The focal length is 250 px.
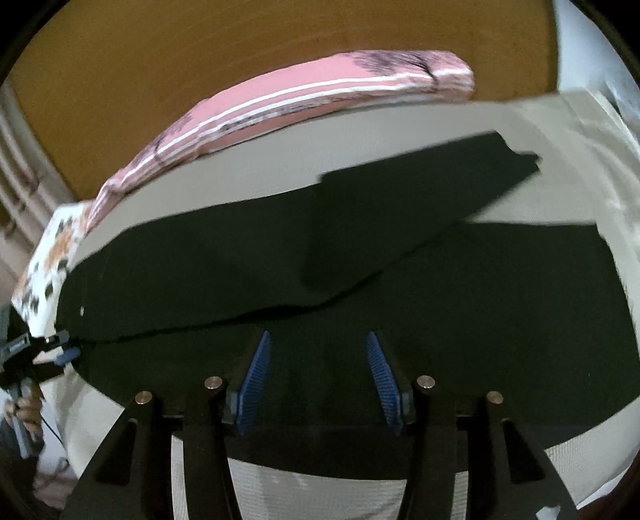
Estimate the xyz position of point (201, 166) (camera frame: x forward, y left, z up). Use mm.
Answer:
(424, 237, 213)

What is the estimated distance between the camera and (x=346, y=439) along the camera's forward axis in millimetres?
123

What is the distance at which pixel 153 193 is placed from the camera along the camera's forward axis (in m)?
0.442

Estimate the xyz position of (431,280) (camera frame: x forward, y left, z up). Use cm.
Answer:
(17.7, -8.7, -0.6)

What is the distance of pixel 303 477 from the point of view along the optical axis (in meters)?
0.126

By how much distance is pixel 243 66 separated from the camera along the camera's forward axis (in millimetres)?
416

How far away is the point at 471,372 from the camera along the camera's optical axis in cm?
13.4

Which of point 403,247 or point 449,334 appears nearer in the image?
point 449,334

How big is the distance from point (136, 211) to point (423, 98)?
63.2 centimetres

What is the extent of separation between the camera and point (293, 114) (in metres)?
0.374

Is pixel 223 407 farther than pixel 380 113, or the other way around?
pixel 380 113

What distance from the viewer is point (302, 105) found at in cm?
35.8

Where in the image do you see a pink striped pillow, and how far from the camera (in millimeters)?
(320, 92), 340 millimeters

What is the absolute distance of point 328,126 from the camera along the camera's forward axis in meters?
0.363

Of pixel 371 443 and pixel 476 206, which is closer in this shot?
pixel 371 443

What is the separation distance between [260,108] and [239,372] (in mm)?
438

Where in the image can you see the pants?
(239, 272)

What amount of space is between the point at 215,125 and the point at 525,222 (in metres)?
0.505

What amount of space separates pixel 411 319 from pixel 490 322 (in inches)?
2.48
